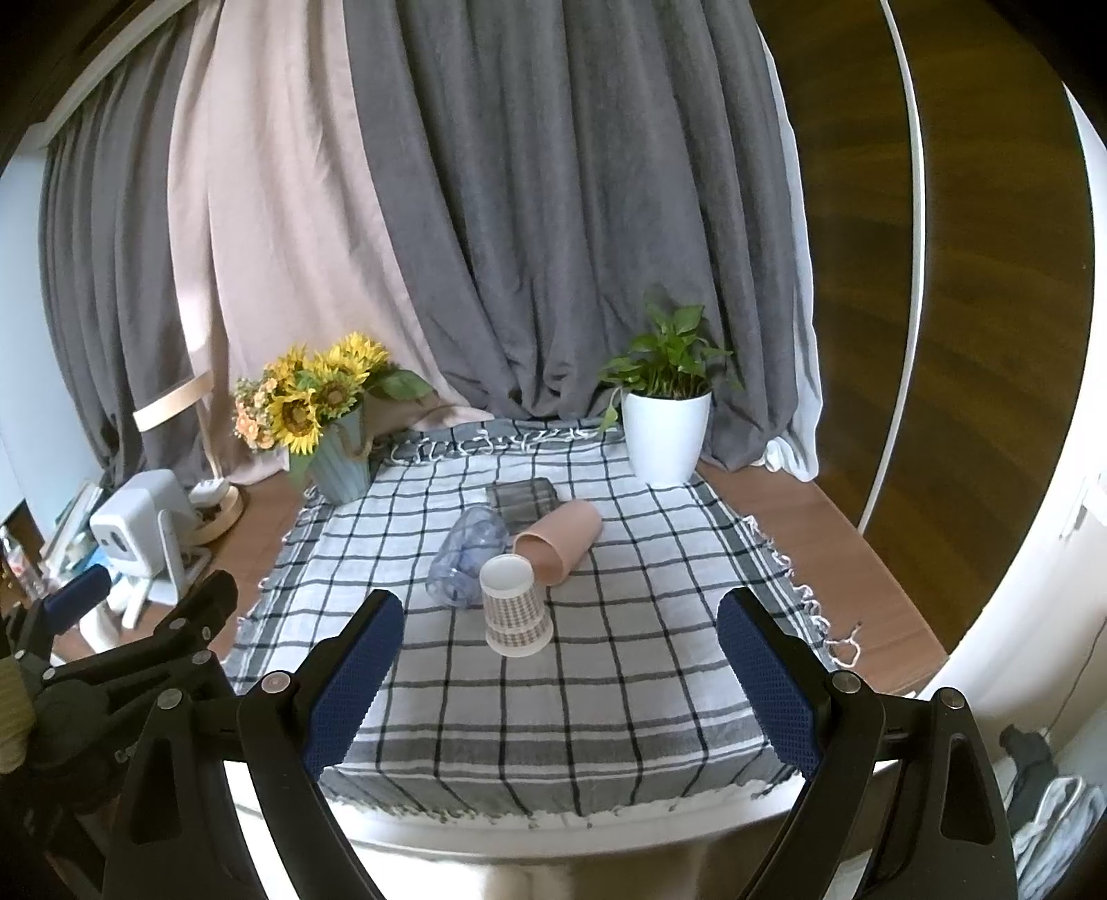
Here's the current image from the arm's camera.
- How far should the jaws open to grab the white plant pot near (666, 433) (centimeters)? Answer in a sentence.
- For the white plant pot near (666, 433), the width is 12.0 centimeters.
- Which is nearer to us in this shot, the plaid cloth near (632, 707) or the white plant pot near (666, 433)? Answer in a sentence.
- Of the two, the plaid cloth near (632, 707) and the white plant pot near (666, 433), the one nearest the camera is the plaid cloth.
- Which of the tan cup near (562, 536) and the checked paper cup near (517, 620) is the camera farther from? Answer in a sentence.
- Out of the tan cup near (562, 536) and the checked paper cup near (517, 620), the one further from the camera is the tan cup.
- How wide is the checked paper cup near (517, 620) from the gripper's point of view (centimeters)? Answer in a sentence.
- Measured across, the checked paper cup near (517, 620) comes to 5.8 centimeters.
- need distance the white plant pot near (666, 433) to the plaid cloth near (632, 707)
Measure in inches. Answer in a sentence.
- A straight line from the white plant pot near (666, 433) to the plaid cloth near (632, 707) would be 15.2 inches long.
